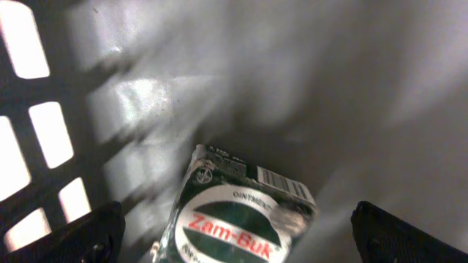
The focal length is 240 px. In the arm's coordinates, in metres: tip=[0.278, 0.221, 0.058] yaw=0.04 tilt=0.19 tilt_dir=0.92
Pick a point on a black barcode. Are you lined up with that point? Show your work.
Black barcode: at (270, 178)
Going straight down, the gripper lands at: (231, 204)
Offset right in the picture ≈ 0.023 m
Offset up in the picture ≈ 0.001 m
Picture right, in the arm's axes = (cos(yaw), sin(yaw)) = (cos(0.04), sin(0.04)) = (0.999, 0.040)
Picture up, in the arm's axes = (-sin(yaw), cos(yaw)) = (-0.040, 0.999)
Move = offset right * picture right + offset up * picture up = 0.023 * (0.999, 0.040) + 0.001 * (-0.040, 0.999) = (0.023, 0.002) m
Target = tip + move = (0.278, 0.221) + (0.023, 0.002) = (0.301, 0.223) m
Distance to move = sqrt(0.023^2 + 0.002^2) = 0.023 m
Lined up (within 0.02 m)? 0.023 >= 0.02, so no
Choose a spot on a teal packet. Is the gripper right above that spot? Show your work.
Teal packet: at (244, 209)
Going straight down, the gripper lands at: (231, 204)
Offset right in the picture ≈ 0.006 m
Offset up in the picture ≈ -0.002 m
Picture right, in the arm's axes = (cos(yaw), sin(yaw)) = (cos(0.04), sin(0.04)) = (0.999, 0.040)
Picture up, in the arm's axes = (-sin(yaw), cos(yaw)) = (-0.040, 0.999)
Move = offset right * picture right + offset up * picture up = 0.006 * (0.999, 0.040) + (-0.002) * (-0.040, 0.999) = (0.006, -0.002) m
Target = tip + move = (0.278, 0.221) + (0.006, -0.002) = (0.284, 0.219) m
Distance to move = sqrt(0.006^2 + (-0.002)^2) = 0.006 m
Lined up (within 0.02 m)? 0.006 < 0.02, so yes
